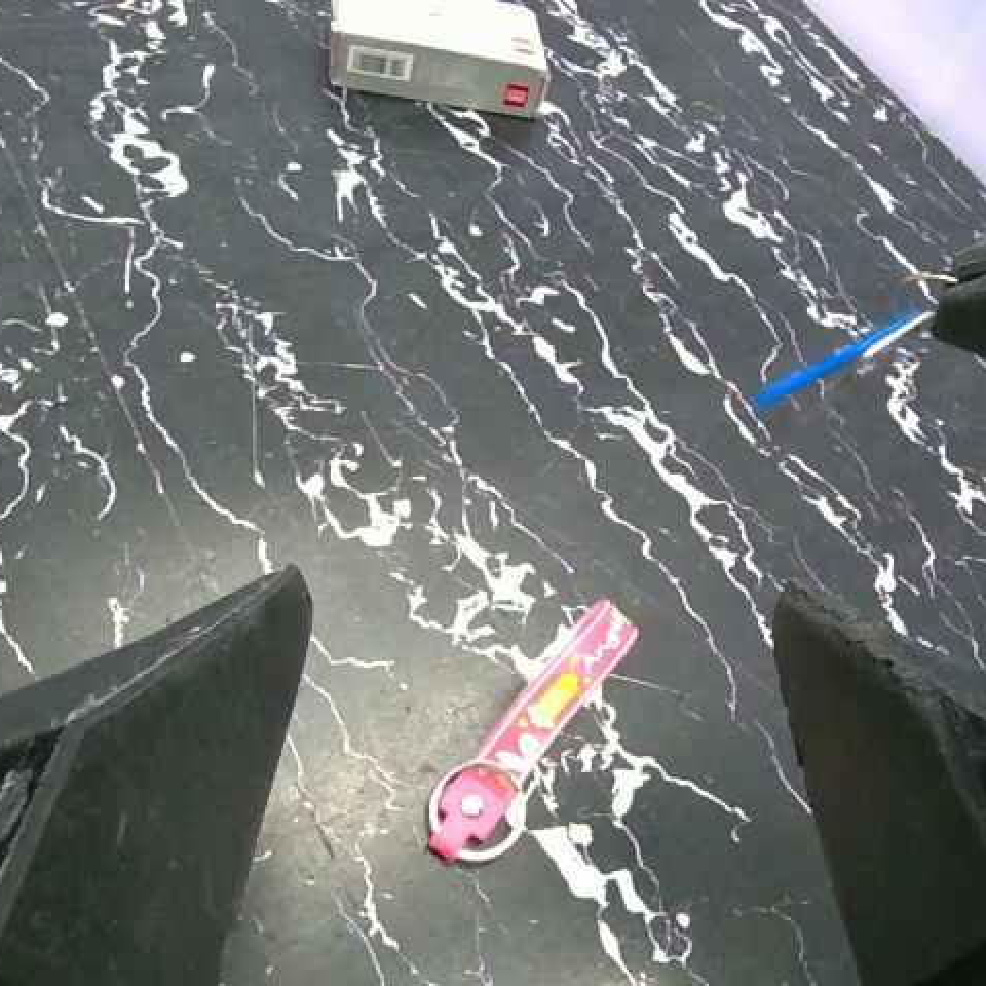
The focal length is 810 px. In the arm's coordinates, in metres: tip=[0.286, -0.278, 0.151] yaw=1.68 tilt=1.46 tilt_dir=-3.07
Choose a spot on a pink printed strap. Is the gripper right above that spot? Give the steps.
Pink printed strap: at (471, 800)
Spot straight below the gripper: (408, 779)
Gap right in the image ~ 0.020 m
Gap up in the image ~ -0.006 m
Image right, in the arm's axes = (cos(yaw), sin(yaw)) = (cos(1.68), sin(1.68)) = (-0.109, 0.994)
Image up, in the arm's axes = (-sin(yaw), cos(yaw)) = (-0.994, -0.109)
Move = gap right * image right + gap up * image up = 0.020 * (-0.109, 0.994) + (-0.006) * (-0.994, -0.109) = (0.004, 0.021) m
Goal = tip + move = (0.286, -0.278) + (0.004, 0.021) = (0.290, -0.257) m
Length of the move = sqrt(0.004**2 + 0.021**2) = 0.021 m
Lined up (within 0.02 m)? 0.021 >= 0.02, so no
